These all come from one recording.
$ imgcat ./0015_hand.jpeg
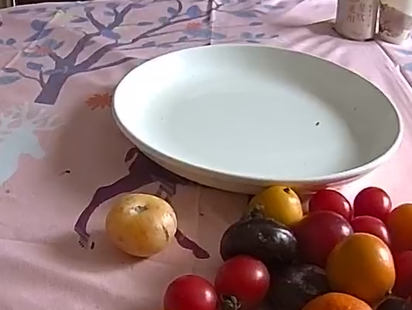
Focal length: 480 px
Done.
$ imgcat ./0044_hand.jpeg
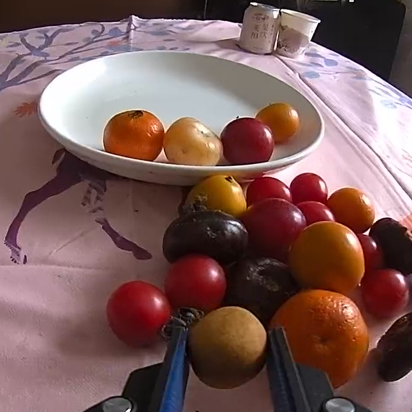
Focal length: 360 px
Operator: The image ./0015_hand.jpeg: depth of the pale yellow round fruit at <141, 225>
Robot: Somewhere near 11.4 in.
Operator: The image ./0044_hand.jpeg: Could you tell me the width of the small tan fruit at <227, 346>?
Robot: About 1.0 in, judging by the image.
